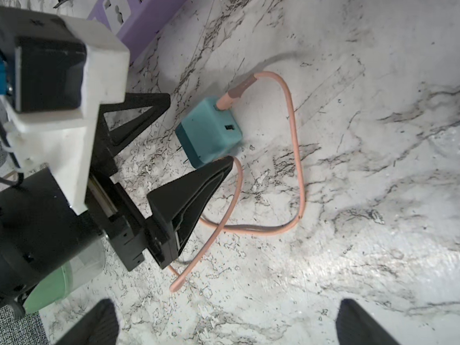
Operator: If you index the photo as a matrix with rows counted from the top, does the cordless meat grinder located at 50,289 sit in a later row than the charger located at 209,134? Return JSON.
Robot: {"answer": "yes"}
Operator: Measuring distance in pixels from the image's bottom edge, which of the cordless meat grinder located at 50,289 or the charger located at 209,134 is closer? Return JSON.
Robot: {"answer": "the cordless meat grinder"}
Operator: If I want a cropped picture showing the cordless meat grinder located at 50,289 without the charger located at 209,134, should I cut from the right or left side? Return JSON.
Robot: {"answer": "right"}
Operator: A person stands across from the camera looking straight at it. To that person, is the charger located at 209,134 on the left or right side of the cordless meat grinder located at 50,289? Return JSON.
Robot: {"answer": "left"}
